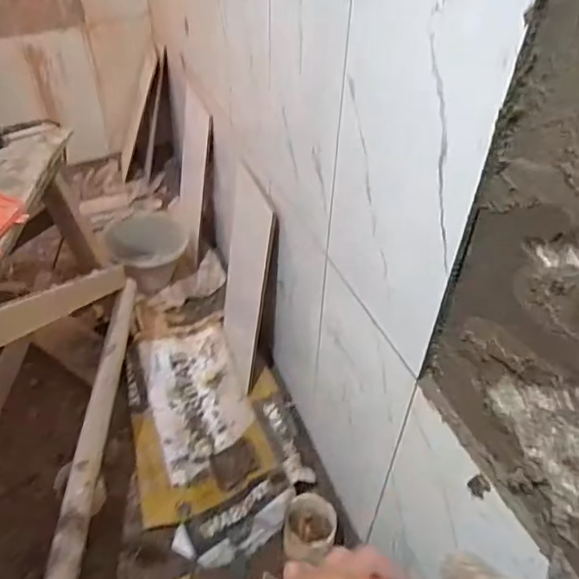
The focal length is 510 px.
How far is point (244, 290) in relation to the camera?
4.131 ft

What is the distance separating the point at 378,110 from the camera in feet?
1.872

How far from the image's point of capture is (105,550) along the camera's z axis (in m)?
0.980

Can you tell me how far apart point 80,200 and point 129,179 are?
22.3 cm

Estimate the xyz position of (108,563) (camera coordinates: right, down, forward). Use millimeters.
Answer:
(-364, 549, 967)

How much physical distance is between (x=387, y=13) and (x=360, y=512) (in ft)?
2.579

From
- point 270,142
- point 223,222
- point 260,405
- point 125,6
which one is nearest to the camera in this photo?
point 270,142

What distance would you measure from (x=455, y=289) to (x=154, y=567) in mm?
816

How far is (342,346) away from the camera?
0.836 meters

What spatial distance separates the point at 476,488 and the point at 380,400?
0.636ft

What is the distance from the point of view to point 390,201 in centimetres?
58.9

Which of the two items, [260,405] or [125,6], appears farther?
[125,6]

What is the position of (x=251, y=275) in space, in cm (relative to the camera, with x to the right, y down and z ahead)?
(-9.9, -3.2, 123.5)

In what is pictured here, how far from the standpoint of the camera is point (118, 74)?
6.393 feet

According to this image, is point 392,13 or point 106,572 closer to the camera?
point 392,13

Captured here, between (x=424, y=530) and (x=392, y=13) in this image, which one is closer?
(x=392, y=13)

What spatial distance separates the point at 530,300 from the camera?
1.440 ft

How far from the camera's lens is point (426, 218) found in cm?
52.9

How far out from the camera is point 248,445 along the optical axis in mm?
1149

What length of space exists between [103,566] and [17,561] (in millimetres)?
220

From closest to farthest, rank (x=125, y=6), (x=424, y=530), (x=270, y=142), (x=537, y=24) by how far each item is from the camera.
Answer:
(x=537, y=24) → (x=424, y=530) → (x=270, y=142) → (x=125, y=6)

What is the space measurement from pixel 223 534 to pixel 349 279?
0.599 meters

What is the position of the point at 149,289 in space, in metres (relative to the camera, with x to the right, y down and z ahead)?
(-0.442, 0.001, 1.551)
